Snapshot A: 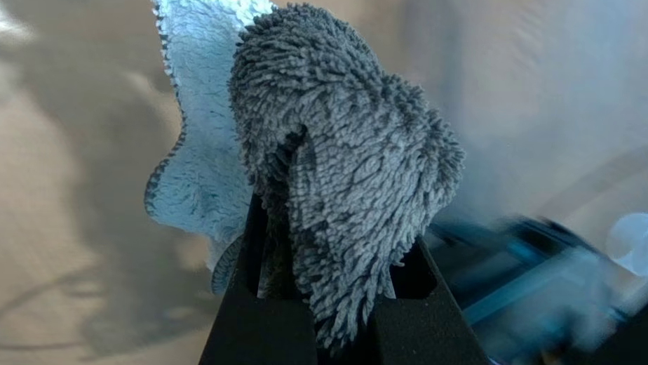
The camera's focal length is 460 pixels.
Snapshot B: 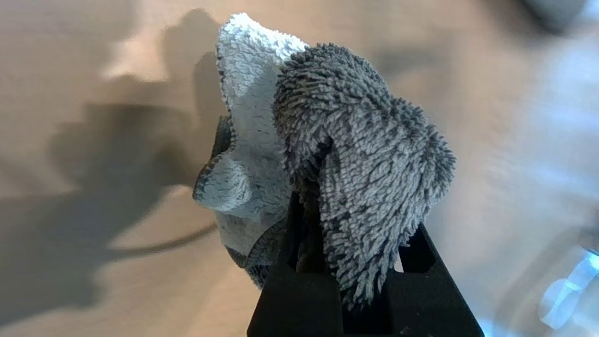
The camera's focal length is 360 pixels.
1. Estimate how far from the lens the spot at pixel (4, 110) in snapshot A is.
Roughly 40.4 cm.
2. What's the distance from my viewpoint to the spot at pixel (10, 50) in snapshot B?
Roughly 18.0 cm from the viewpoint.
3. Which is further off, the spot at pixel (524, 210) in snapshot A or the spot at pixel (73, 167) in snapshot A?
The spot at pixel (524, 210) in snapshot A sits farther back.
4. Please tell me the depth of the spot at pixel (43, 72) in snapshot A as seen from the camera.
I'd estimate 41.0 cm.
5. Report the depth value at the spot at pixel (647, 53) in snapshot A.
Close to 86.5 cm.
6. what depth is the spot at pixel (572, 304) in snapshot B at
It's roughly 104.6 cm from the lens.
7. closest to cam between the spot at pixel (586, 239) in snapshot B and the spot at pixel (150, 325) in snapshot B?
The spot at pixel (150, 325) in snapshot B, I think.
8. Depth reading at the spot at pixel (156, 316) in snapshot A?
The camera is 60.1 cm from the spot at pixel (156, 316) in snapshot A.
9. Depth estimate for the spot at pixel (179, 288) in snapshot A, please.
I'd say 60.1 cm.
